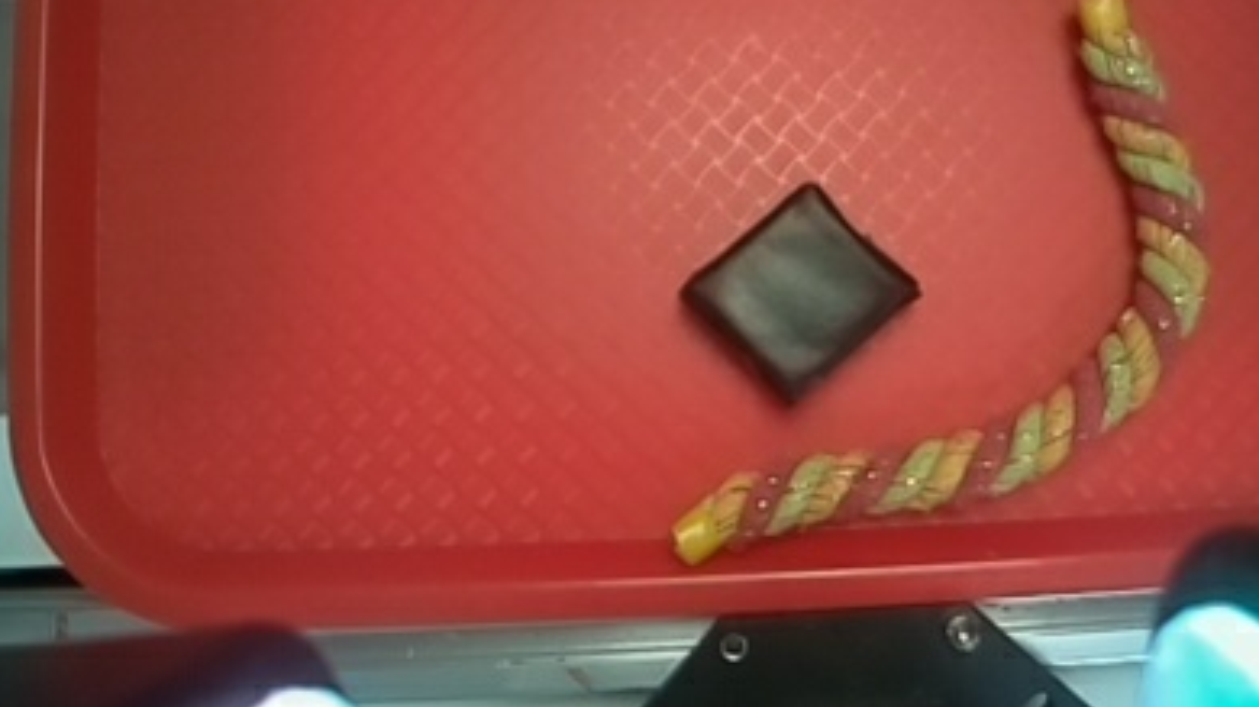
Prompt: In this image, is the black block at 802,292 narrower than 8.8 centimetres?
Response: Yes

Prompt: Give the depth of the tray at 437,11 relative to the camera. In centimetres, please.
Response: 28.9

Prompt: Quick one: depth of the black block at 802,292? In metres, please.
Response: 0.265

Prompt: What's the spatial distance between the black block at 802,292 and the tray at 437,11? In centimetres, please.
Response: 12.8

